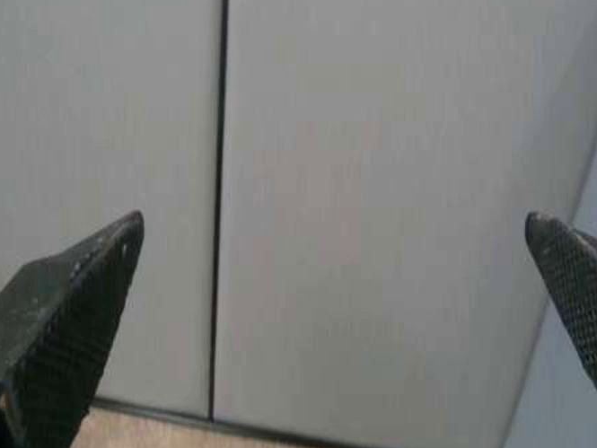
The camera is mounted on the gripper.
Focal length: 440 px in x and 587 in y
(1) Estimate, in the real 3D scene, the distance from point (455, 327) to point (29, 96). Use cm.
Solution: 55.1
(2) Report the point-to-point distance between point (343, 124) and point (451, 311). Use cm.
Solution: 22.8
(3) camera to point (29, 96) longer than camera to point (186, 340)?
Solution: No.
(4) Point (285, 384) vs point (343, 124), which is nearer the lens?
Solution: point (343, 124)
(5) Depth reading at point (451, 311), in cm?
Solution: 54.7
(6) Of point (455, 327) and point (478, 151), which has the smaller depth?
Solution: point (478, 151)
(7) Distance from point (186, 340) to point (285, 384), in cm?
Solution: 14.6
